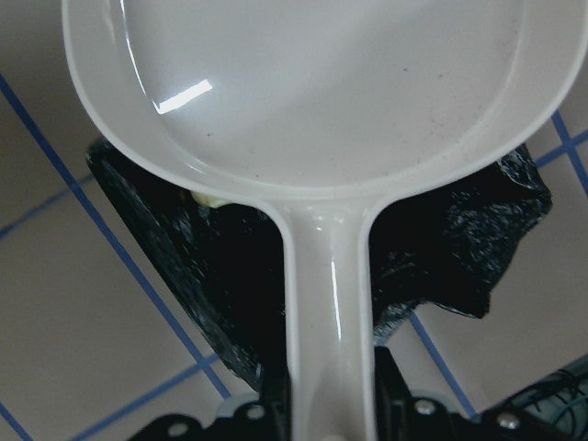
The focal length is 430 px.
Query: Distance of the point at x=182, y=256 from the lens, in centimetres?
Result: roughly 34.1cm
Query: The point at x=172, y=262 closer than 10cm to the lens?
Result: no
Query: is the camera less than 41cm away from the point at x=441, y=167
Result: yes
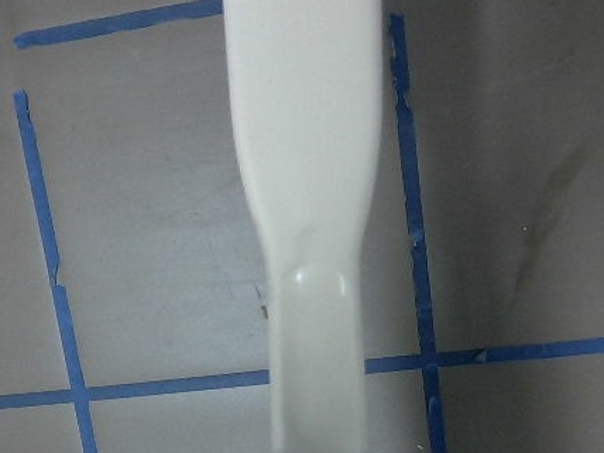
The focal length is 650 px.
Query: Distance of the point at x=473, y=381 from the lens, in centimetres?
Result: roughly 42.5cm
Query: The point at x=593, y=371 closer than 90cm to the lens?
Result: yes
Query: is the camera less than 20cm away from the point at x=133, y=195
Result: no
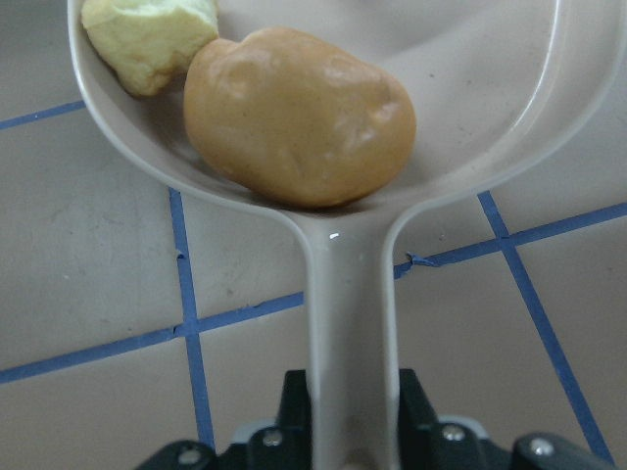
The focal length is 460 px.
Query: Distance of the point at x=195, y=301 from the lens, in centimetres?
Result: roughly 34.9cm
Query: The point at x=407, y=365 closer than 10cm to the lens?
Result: no
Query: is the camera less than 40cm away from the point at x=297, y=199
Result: yes
